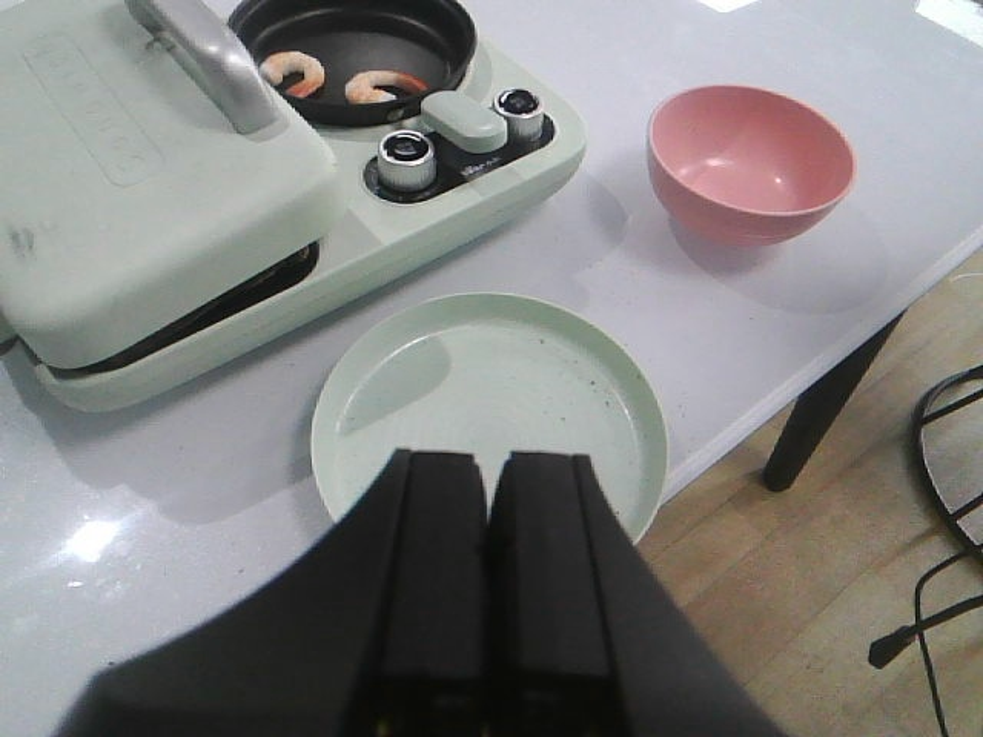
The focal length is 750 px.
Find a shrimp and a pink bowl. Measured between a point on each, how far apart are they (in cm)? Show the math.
Shrimp: pixel (278, 65), depth ≈ 50.3 cm
Pink bowl: pixel (748, 168), depth ≈ 55.0 cm
Difference across the image ≈ 33.3 cm
Depth difference = 55.0 - 50.3 = 4.7 cm
Distance = √(difference across the image² + depth difference²) = √(33.3² + 4.7²) = 33.6 cm
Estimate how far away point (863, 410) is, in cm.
141.2
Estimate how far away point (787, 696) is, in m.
1.093
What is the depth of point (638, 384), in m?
0.421
